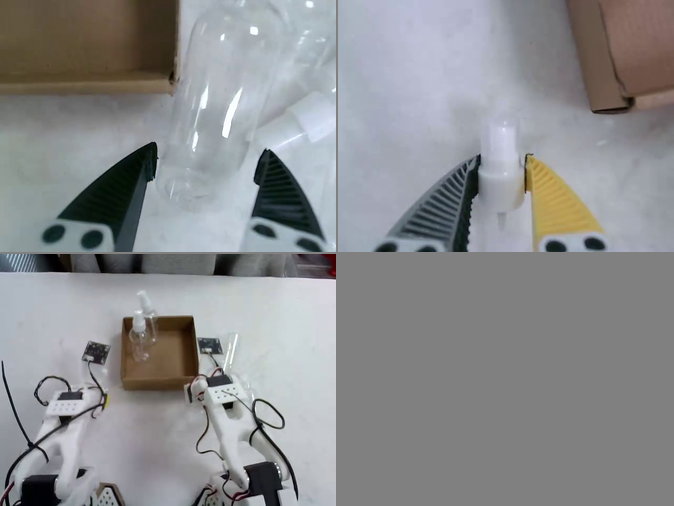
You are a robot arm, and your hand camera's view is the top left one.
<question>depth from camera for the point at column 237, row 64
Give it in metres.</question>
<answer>0.143 metres</answer>
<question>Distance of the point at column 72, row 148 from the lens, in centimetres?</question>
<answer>16.6 centimetres</answer>
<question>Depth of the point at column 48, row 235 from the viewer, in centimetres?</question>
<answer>7.2 centimetres</answer>
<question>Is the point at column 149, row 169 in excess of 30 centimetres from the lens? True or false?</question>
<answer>false</answer>
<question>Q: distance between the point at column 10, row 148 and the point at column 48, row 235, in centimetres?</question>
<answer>12.2 centimetres</answer>
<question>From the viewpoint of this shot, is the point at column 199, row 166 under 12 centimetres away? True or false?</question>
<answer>false</answer>
